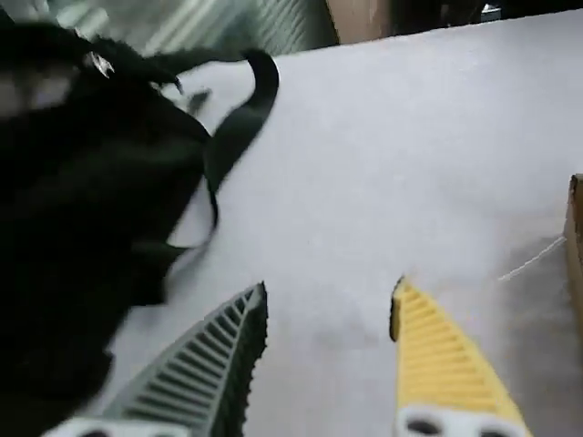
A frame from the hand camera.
* **the surface at (237,178) distance to camera (m):** 0.372
* **measured distance the looping strap near (239,129) to the surface at (278,87) (m):** 0.066
* **distance from camera to the looping strap near (239,129) (m):** 0.396
